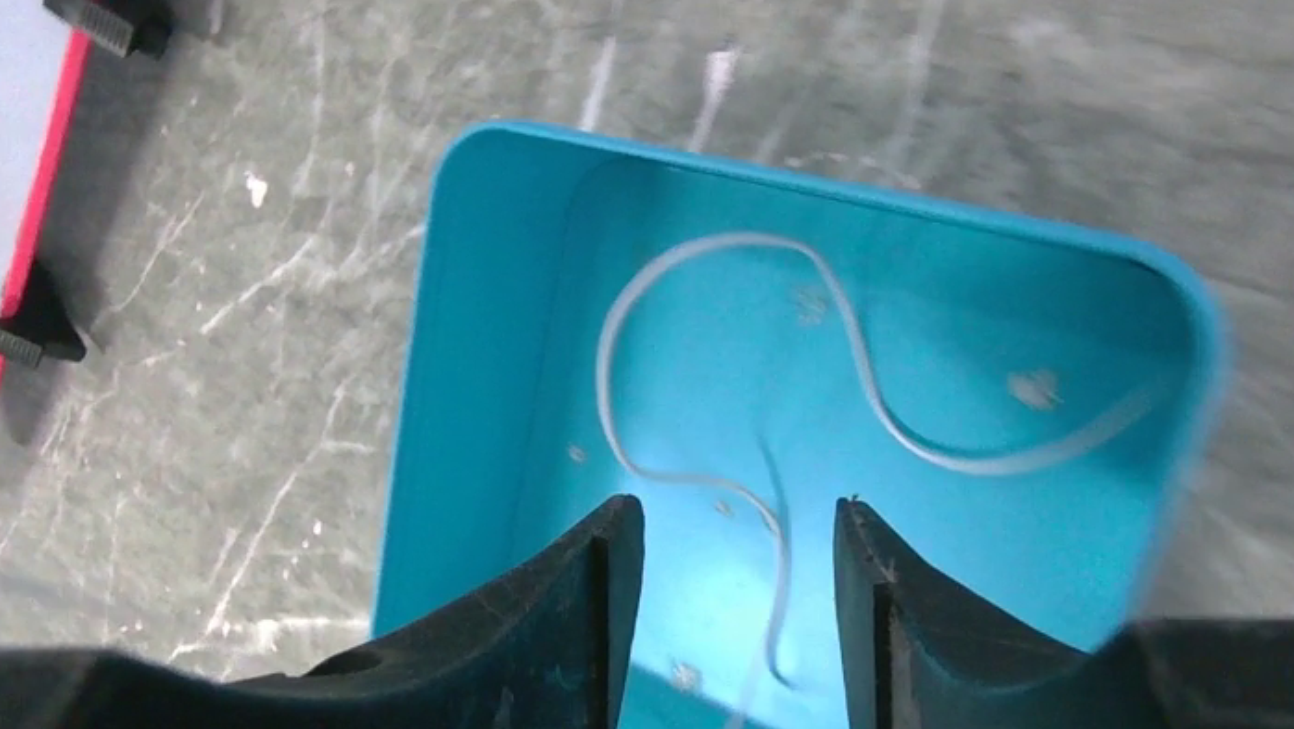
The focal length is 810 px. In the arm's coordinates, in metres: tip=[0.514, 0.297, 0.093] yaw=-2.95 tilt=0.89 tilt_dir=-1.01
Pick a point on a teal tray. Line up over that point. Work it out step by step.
Teal tray: at (1013, 303)
Where the gripper would land: (869, 466)
Error right in the image: about 0.038 m
Error up in the image: about 0.043 m
Image right, in the arm's axes = (cos(yaw), sin(yaw)) = (cos(-2.95), sin(-2.95)) = (-0.982, -0.190)
Image up, in the arm's axes = (-sin(yaw), cos(yaw)) = (0.190, -0.982)
Move = error right * image right + error up * image up = 0.038 * (-0.982, -0.190) + 0.043 * (0.190, -0.982) = (-0.029, -0.049) m
Target = tip + move = (0.514, 0.297) + (-0.029, -0.049) = (0.485, 0.248) m
Length of the move = sqrt((-0.029)^2 + (-0.049)^2) = 0.057 m
Lined up before the move (within 0.02 m)? 0.057 >= 0.02, so no
